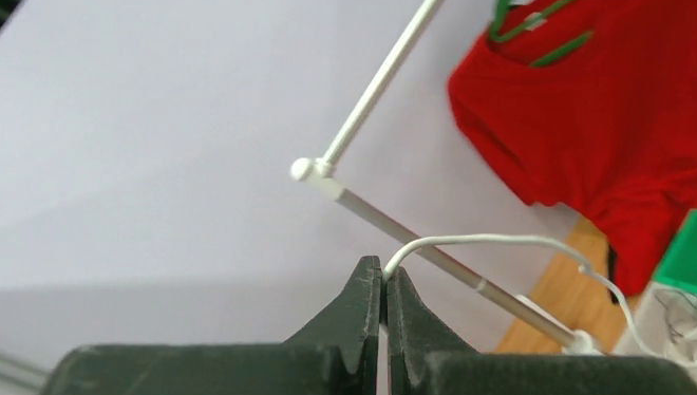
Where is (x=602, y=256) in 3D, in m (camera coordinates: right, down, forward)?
(0.461, 0.106, 0.785)

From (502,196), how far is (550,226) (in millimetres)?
134

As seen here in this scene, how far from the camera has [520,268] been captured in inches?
34.44

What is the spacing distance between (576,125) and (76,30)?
2.433 feet

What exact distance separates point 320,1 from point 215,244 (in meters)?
0.408

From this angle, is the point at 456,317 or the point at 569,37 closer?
the point at 569,37

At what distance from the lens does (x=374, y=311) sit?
0.323ft

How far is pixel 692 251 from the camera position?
0.600m

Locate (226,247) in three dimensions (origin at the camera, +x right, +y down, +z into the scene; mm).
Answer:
(-189, 79, 729)

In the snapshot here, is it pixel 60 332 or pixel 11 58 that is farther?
pixel 60 332

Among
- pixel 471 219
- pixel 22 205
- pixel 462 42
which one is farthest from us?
pixel 471 219

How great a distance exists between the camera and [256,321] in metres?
0.755

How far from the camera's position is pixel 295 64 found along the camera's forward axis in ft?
2.354

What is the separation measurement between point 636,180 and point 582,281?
0.663 ft

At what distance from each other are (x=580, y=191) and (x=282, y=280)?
547 mm

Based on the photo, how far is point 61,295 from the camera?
2.231 ft

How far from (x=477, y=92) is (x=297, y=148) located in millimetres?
302

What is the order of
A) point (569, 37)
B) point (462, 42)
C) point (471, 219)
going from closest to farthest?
1. point (569, 37)
2. point (462, 42)
3. point (471, 219)

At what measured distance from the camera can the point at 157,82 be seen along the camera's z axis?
26.54 inches

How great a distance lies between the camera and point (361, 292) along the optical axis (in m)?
0.109

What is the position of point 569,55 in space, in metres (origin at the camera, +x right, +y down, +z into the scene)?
(0.314, -0.202, 0.626)

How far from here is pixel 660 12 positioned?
0.545 metres
